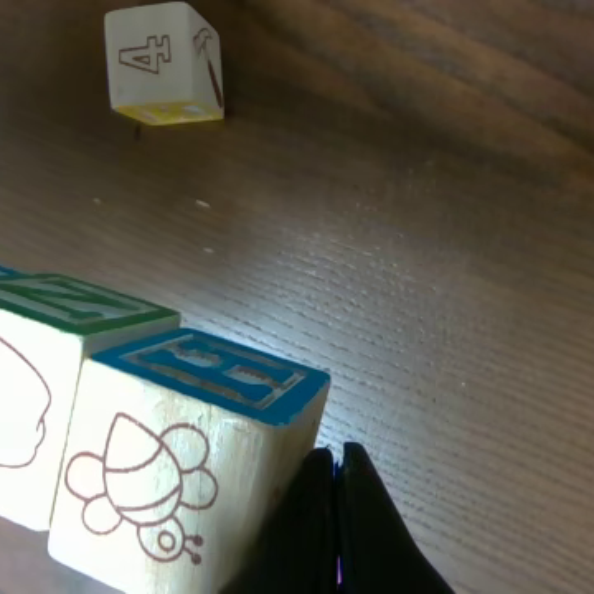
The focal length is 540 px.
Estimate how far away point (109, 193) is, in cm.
20.7
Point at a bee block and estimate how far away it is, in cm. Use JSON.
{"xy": [200, 410], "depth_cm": 7.7}
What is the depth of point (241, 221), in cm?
19.9
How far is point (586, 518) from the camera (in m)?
0.19
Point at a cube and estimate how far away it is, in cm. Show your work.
Position in the image: (162, 42)
Edges: (107, 68), (221, 58)
Apparent size = sqrt((221 - 107)^2 + (68 - 58)^2) = 114 px
True size: about 3.8 cm
Depth = focal length * true size / apparent size = 540 * 3.8 / 114 = 18.0 cm
